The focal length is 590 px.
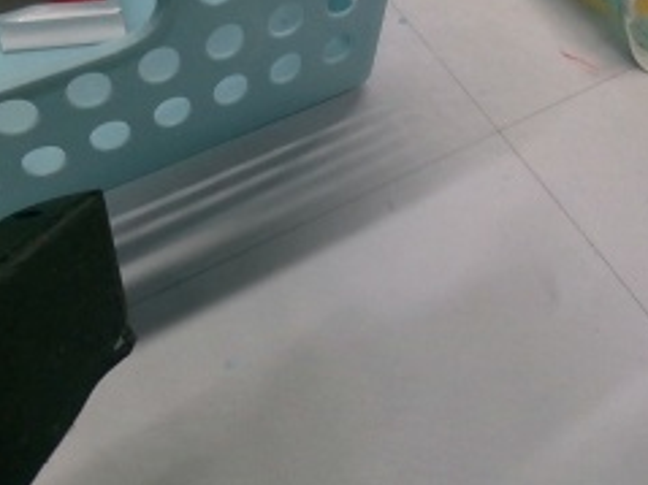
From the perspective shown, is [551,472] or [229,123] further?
[229,123]

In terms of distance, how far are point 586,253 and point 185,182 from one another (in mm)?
108

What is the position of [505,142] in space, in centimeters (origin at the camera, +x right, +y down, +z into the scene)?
(5.3, -2.9, 16.9)

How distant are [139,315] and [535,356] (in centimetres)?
9.5

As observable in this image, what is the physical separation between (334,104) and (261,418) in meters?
0.092

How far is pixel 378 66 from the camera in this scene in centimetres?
18.1

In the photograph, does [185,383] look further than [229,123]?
No

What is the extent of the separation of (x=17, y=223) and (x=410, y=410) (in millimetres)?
90

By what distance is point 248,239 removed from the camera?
0.498ft

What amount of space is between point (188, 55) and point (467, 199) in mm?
79

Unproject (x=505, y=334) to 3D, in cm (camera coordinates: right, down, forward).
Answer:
(4.5, 2.3, 14.1)

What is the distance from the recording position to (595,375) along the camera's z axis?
0.137 meters

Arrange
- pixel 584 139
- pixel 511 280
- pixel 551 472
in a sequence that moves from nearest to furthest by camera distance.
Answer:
pixel 551 472, pixel 511 280, pixel 584 139

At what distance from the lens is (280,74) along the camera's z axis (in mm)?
152

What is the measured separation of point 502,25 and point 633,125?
0.053m

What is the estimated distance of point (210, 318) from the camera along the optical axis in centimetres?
14.2

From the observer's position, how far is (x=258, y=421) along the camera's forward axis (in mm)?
130

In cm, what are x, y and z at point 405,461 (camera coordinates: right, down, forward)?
(1.8, 4.9, 12.7)

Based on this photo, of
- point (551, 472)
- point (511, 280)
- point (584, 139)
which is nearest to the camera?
point (551, 472)

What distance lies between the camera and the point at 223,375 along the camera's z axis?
0.444 ft

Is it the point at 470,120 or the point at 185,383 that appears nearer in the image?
the point at 185,383

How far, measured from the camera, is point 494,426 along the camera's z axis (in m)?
0.131

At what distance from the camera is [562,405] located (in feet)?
0.437
